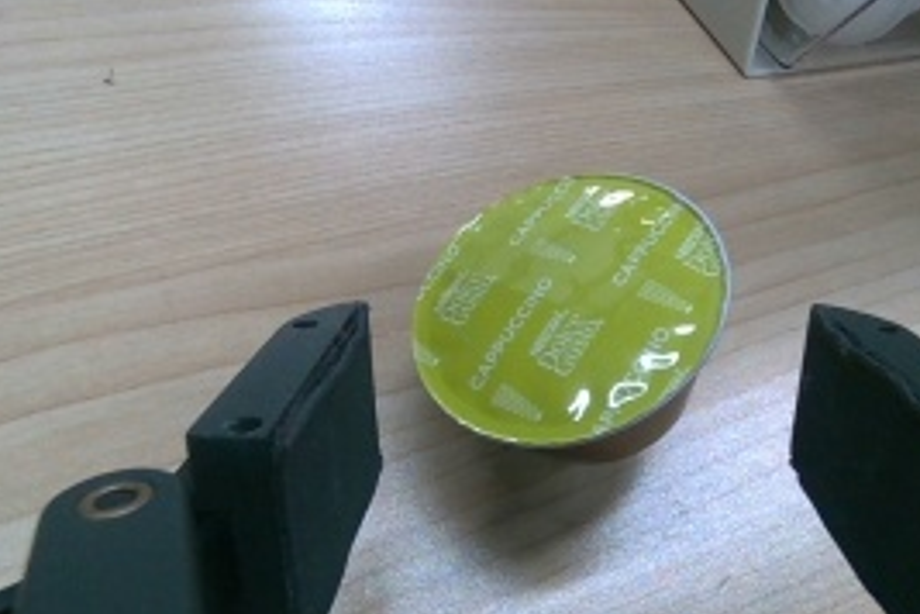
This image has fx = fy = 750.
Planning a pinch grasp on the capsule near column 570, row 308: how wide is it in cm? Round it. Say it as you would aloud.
Five centimetres.

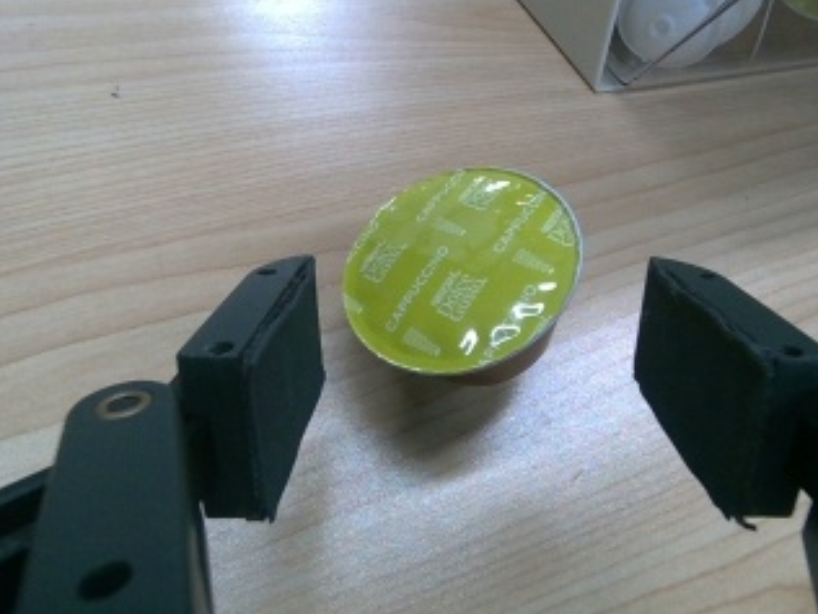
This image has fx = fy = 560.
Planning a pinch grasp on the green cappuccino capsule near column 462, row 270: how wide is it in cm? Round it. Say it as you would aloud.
Five centimetres.

